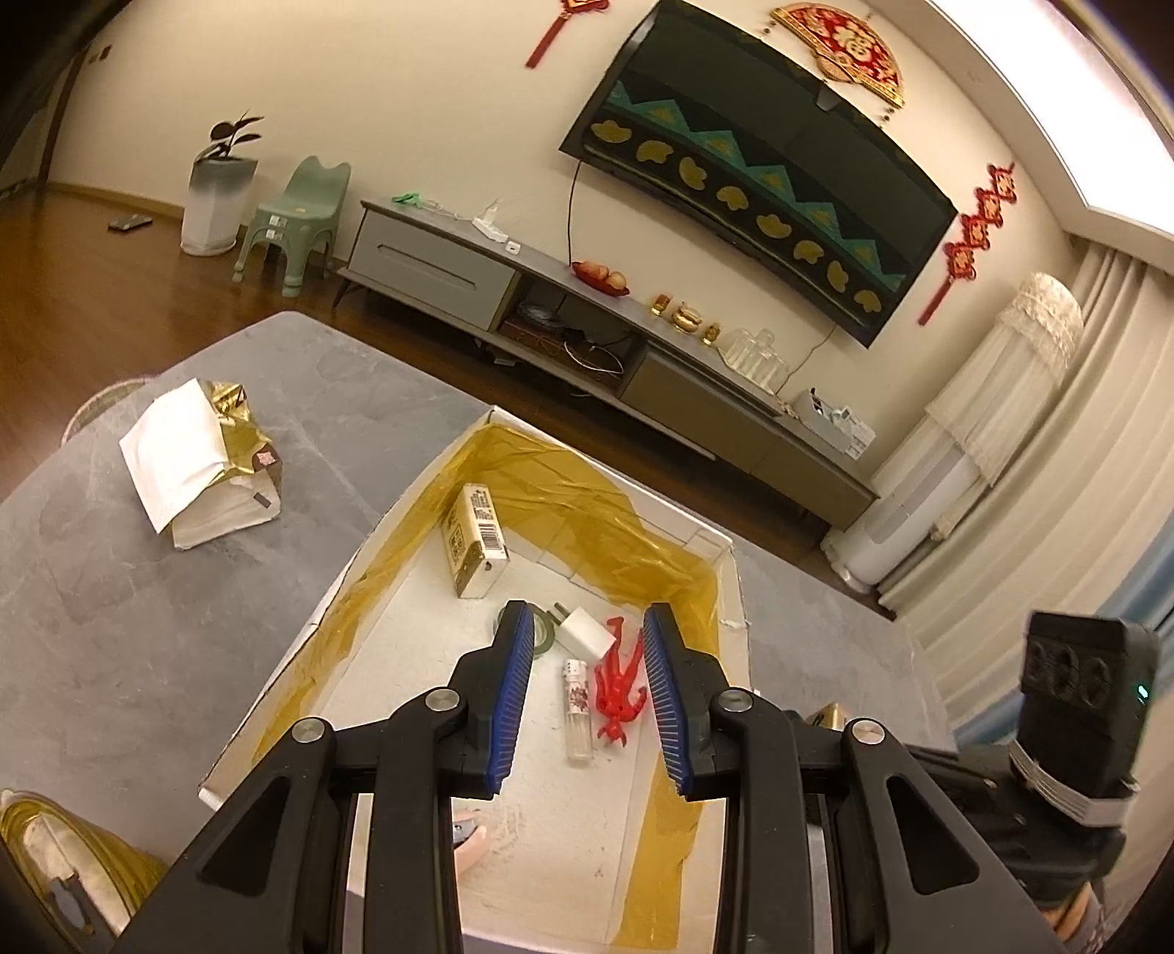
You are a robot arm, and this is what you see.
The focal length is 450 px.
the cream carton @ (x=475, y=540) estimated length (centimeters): 8.3
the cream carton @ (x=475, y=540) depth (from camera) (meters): 0.316
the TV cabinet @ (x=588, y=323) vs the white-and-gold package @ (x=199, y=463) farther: TV cabinet
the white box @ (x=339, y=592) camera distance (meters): 0.175
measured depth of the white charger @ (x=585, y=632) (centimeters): 34.2
